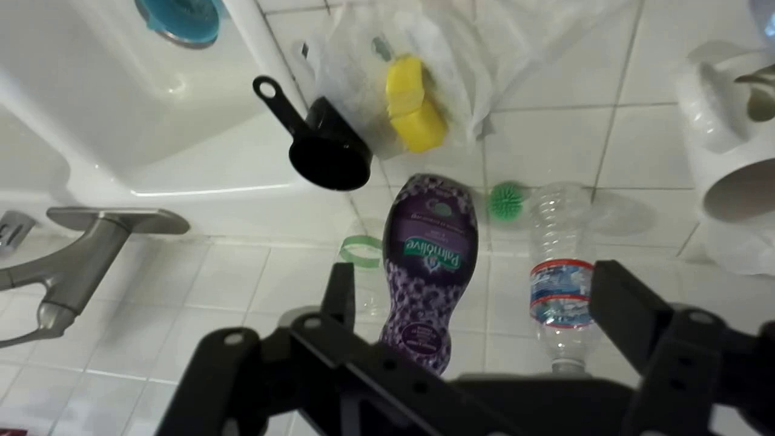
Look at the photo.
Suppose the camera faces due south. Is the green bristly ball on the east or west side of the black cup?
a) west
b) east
a) west
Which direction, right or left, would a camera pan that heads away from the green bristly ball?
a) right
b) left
b) left
